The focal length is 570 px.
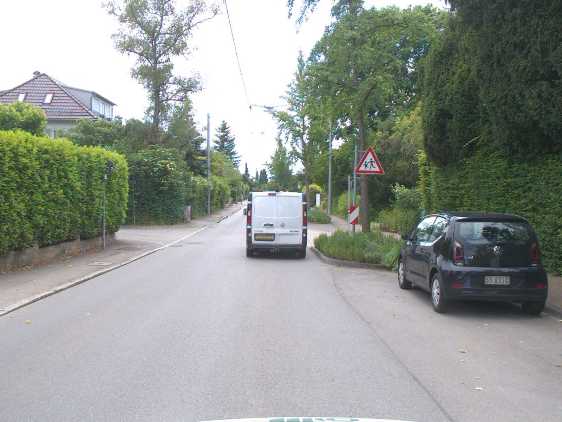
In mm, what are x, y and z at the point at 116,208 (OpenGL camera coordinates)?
(-6007, 94, -20699)

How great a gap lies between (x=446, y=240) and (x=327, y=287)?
3.15 meters

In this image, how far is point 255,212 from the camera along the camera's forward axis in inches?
645

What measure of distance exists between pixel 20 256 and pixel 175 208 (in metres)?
23.1

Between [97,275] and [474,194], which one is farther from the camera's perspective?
[474,194]

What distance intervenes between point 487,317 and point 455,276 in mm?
717

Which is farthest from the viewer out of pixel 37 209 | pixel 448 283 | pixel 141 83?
pixel 141 83

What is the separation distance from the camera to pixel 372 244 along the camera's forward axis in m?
15.4

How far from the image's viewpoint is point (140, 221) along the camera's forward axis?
3421 cm

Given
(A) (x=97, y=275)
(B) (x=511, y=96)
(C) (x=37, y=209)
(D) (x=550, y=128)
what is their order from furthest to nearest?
(C) (x=37, y=209), (A) (x=97, y=275), (B) (x=511, y=96), (D) (x=550, y=128)

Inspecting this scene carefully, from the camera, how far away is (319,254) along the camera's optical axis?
722 inches

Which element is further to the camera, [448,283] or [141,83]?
[141,83]

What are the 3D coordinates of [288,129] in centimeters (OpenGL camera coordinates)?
(58, 579, -4262)

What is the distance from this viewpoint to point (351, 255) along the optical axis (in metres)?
15.1

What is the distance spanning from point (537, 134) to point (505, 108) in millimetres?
877

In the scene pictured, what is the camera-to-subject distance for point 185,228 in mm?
34813

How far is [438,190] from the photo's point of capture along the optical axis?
19.8 meters

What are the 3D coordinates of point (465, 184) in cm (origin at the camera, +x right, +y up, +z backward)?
(559, 76, -1710)

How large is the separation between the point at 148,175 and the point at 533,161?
2537 centimetres

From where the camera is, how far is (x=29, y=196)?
13366 millimetres

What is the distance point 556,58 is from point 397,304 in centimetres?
512

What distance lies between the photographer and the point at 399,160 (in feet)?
125
